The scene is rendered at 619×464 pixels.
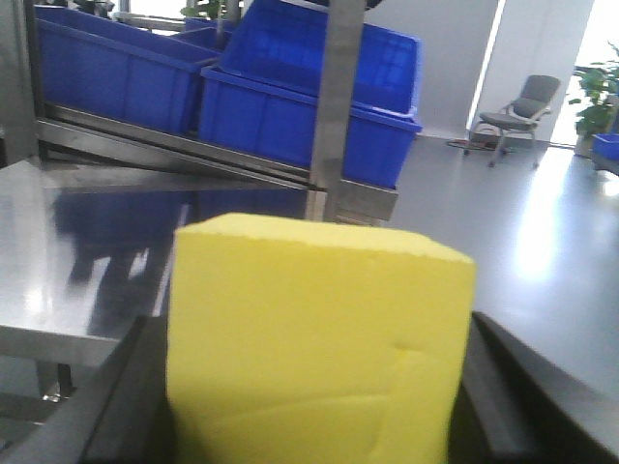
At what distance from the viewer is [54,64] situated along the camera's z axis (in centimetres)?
100.9

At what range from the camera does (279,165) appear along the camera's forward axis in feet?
3.27

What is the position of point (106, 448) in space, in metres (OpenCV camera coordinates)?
(-0.028, 0.033, 0.068)

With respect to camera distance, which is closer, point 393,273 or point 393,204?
point 393,273

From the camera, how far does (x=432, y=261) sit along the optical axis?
0.258ft

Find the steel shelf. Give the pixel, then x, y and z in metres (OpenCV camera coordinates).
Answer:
(77,242), at (-0.316, 0.038, 0.663)

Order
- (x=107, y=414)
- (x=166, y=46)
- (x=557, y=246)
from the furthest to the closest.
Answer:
(x=557, y=246), (x=166, y=46), (x=107, y=414)

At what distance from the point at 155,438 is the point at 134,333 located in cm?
3.2

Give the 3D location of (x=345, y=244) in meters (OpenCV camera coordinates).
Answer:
(0.006, 0.005, 0.079)

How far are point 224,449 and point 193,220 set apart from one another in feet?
2.32

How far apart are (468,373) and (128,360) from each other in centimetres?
6.3

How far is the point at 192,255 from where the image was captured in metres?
0.08

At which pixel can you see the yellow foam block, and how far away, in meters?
[315,339], 0.079 meters

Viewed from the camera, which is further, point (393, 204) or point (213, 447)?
point (393, 204)

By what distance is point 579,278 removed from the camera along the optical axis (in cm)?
249.4

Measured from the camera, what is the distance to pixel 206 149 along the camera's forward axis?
1003 mm

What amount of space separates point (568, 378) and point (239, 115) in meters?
0.97

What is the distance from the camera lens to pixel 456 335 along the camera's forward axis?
0.271ft

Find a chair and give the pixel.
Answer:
[522, 106]

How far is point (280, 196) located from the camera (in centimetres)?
94.6
